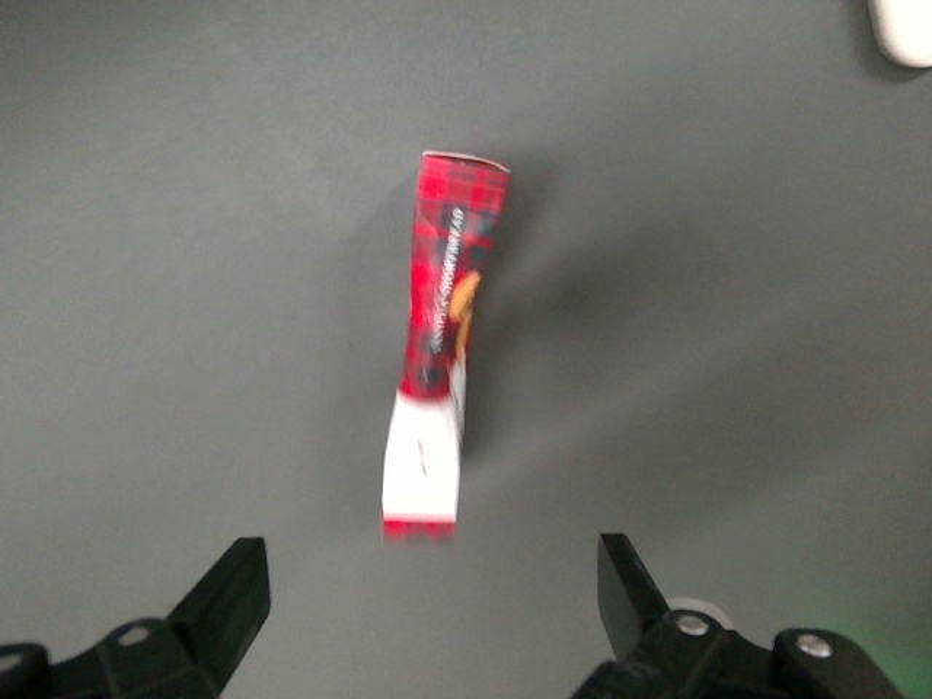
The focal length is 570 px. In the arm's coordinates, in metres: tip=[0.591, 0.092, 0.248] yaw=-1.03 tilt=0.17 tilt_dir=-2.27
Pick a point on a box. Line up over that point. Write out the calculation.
Box: pixel (444, 322)
Spot straight below the gripper: (429, 376)
Error right in the image ≈ 0.009 m
Error up in the image ≈ 0.028 m
Image right, in the arm's axes = (cos(yaw), sin(yaw)) = (cos(-1.03), sin(-1.03)) = (0.515, -0.857)
Image up, in the arm's axes = (-sin(yaw), cos(yaw)) = (0.857, 0.515)
Move = error right × image right + error up × image up = 0.009 × (0.515, -0.857) + 0.028 × (0.857, 0.515) = (0.029, 0.007) m
Target = tip + move = (0.591, 0.092) + (0.029, 0.007) = (0.620, 0.099) m
Distance to move = √(0.029² + 0.007²) = 0.030 m
Lined up before moving (within 0.02 m)? 0.030 ≥ 0.02, so no
